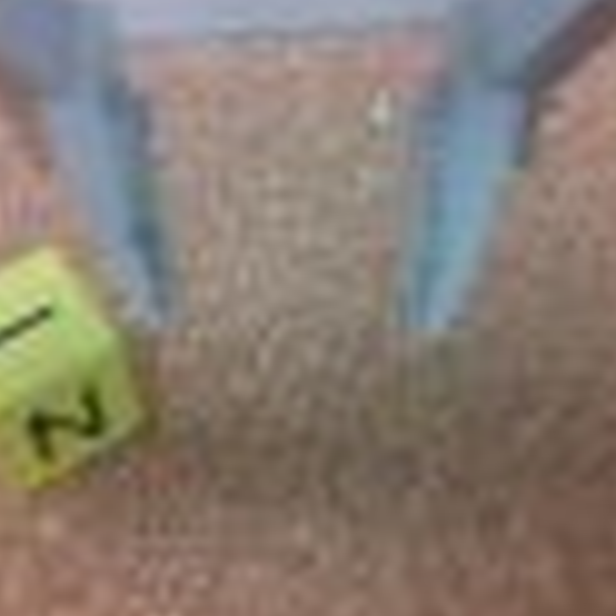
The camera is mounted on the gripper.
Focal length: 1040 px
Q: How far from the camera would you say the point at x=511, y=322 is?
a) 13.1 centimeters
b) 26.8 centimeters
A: b
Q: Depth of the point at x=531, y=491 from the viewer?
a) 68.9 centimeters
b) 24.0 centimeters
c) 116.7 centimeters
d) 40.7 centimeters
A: b
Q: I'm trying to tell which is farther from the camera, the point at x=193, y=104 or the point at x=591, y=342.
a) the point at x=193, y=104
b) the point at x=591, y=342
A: a
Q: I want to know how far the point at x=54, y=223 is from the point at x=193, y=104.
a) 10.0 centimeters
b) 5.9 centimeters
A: b
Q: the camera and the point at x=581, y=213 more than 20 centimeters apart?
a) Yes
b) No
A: a
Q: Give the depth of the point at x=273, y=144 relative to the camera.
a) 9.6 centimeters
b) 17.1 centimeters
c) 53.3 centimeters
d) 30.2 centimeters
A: d
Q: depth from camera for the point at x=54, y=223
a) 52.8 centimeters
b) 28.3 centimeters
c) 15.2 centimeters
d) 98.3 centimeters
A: b
